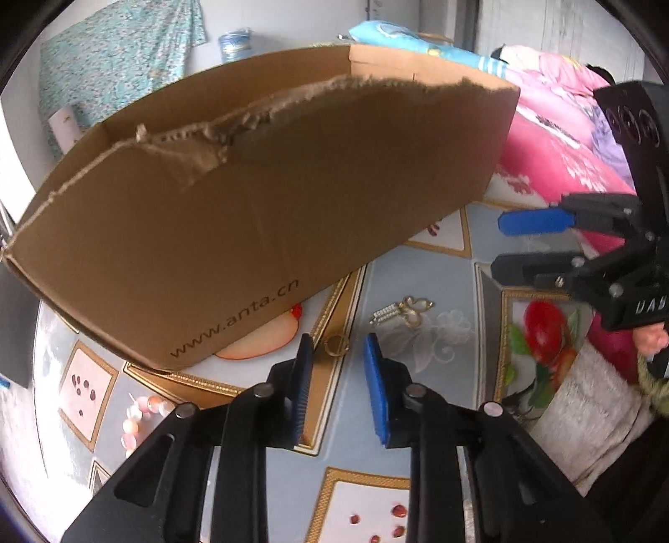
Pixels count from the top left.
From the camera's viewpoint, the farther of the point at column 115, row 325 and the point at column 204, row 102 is the point at column 204, row 102.
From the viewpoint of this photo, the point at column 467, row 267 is 16.4 cm away.
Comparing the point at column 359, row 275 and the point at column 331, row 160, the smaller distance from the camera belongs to the point at column 331, row 160.
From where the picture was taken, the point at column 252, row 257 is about 9.8 cm away.
